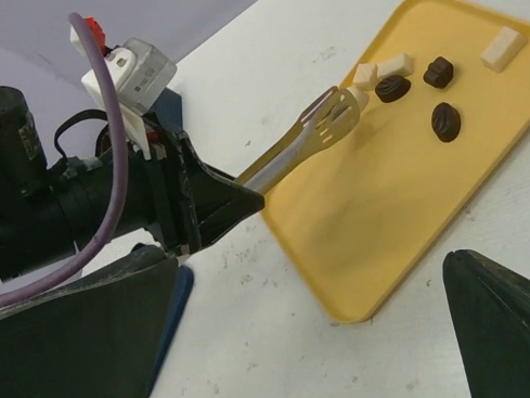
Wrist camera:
Carrying the yellow tray seen at (362, 207) to the dark chocolate seen at (446, 117) means a horizontal move to the right in the frame.
Sliding the dark chocolate seen at (446, 117) over to the yellow tray seen at (362, 207) would move it in the image in this vertical direction: down.
